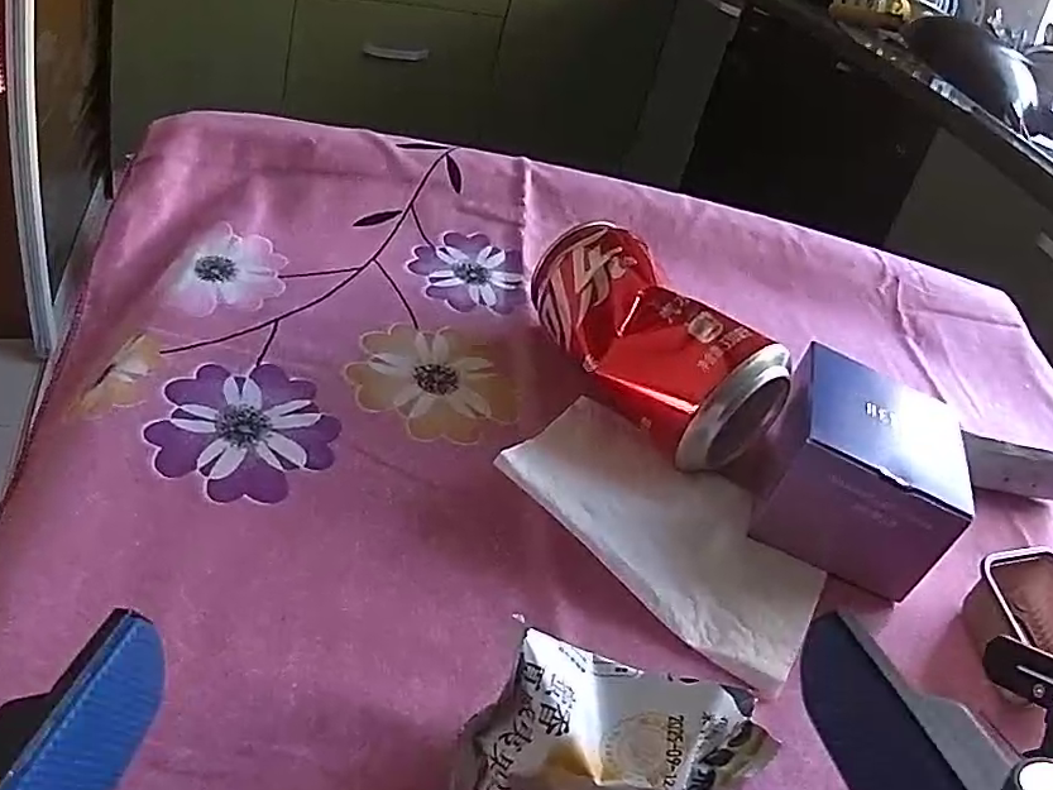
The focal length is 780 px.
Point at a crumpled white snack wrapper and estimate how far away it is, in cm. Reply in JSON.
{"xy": [608, 746], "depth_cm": 18.2}
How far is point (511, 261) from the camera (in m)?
0.404
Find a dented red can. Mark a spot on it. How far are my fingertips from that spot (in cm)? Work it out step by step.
Where the fingertips would meet: at (477, 605), depth ≈ 13.1 cm
Dented red can: at (659, 354), depth ≈ 29.1 cm
Forward = object depth - fingertip depth = 29.1 - 13.1 = 16.0 cm
Right of the fingertips ≈ 6.9 cm
Down from the fingertips ≈ -5.3 cm
Distance = √(forward² + right² + down²) = √(16.0² + 6.9² + (-5.3)²) = 18.2 cm
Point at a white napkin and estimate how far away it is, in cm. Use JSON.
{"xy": [665, 544], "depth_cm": 27.1}
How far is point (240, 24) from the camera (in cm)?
146.3
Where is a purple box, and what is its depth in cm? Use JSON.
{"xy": [861, 487], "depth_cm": 25.8}
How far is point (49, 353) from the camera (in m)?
1.241
